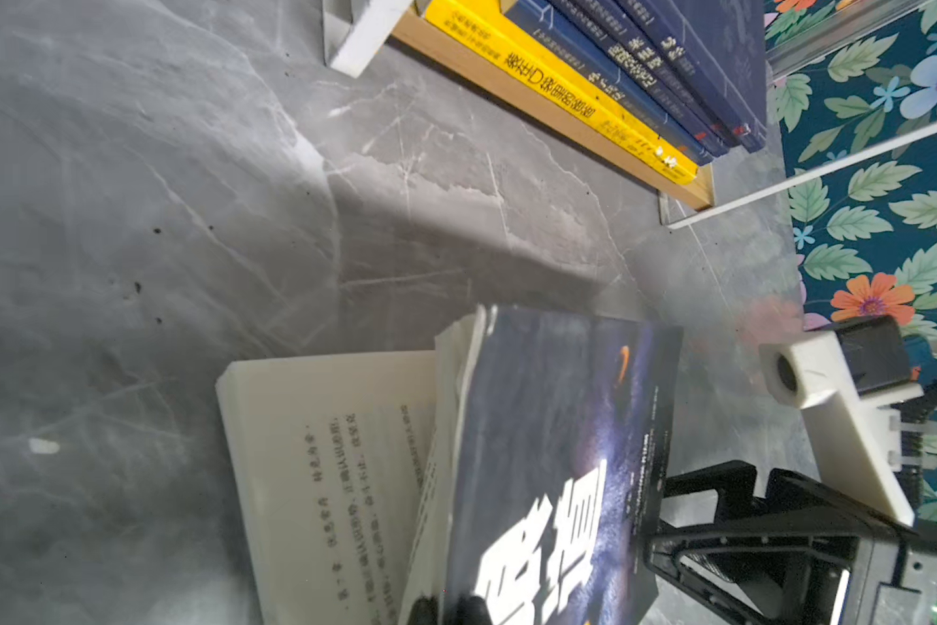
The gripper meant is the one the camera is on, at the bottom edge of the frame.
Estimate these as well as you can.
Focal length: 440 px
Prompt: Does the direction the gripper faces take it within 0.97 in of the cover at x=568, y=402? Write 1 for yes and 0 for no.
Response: 0

